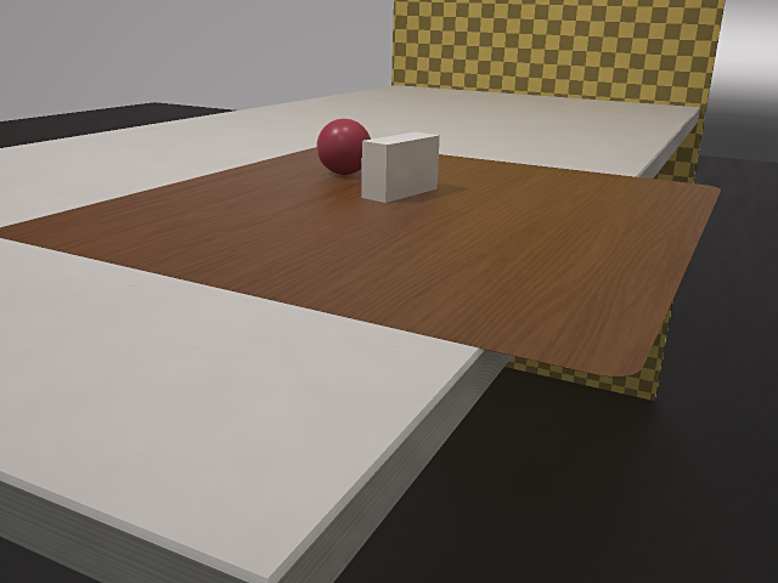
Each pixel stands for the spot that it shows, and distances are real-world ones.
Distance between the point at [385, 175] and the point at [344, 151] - 3.8 inches
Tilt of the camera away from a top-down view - 69 deg
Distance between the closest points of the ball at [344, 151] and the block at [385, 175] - 2.0 inches
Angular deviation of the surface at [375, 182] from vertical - 0 deg
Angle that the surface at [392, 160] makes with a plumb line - 0 deg
